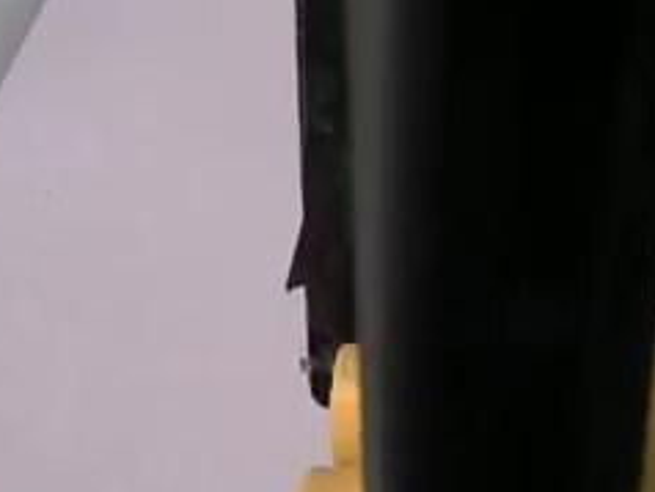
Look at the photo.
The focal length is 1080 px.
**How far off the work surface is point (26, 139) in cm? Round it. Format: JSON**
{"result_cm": 0}

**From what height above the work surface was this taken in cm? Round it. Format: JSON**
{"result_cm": 25}

